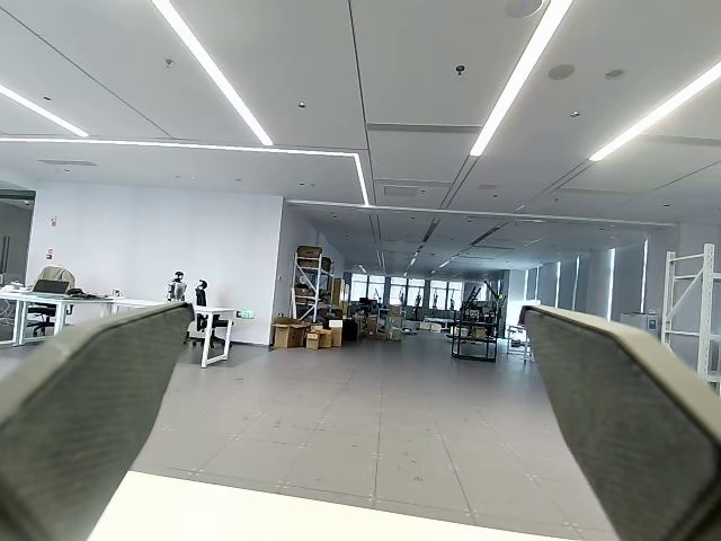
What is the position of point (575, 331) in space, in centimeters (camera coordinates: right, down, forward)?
(4.6, 0.9, 7.3)

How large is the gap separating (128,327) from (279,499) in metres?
0.468

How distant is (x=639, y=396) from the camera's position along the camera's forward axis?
0.188ft

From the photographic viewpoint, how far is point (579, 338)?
71 millimetres

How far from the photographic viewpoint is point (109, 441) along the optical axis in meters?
0.066

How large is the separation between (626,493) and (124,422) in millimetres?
96

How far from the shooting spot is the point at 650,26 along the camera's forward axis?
1.643 meters

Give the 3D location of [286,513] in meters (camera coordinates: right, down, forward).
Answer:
(-0.090, 0.278, 0.426)

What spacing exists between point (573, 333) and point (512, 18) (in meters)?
2.254

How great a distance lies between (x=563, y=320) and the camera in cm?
7.7

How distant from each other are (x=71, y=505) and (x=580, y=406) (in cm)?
9.8

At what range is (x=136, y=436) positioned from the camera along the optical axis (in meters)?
0.074

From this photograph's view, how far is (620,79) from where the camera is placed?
2.006m

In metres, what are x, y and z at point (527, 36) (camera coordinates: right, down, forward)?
(0.889, -1.336, 1.799)

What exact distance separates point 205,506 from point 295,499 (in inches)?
4.40

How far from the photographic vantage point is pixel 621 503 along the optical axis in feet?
0.202

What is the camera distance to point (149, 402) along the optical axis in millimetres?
78

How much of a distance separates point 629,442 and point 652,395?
0.011 meters
